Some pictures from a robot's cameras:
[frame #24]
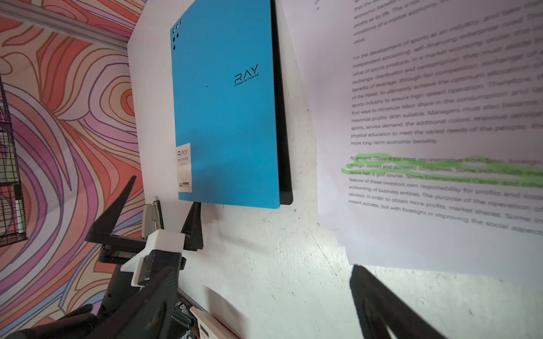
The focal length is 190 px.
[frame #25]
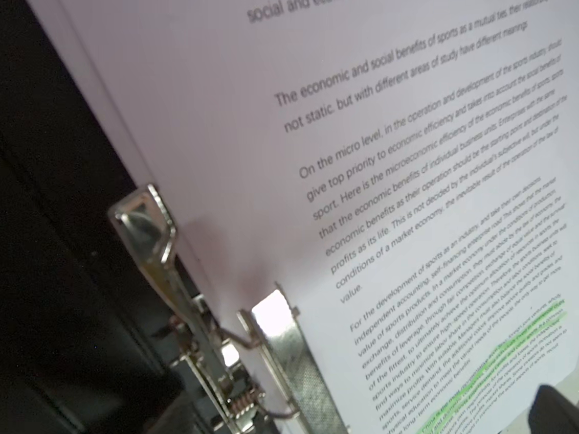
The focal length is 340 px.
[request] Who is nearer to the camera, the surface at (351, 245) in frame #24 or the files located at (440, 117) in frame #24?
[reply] The files located at (440, 117) in frame #24
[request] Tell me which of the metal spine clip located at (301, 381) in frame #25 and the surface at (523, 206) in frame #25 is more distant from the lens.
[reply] The surface at (523, 206) in frame #25
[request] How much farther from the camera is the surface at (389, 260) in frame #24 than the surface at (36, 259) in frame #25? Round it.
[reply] 0.08 meters
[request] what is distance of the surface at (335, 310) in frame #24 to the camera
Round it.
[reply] ~0.20 meters
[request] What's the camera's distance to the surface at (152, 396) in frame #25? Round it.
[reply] ~0.10 meters
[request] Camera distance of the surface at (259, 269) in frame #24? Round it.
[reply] ~0.28 meters
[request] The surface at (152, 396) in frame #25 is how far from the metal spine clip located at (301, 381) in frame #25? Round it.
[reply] ~0.04 meters
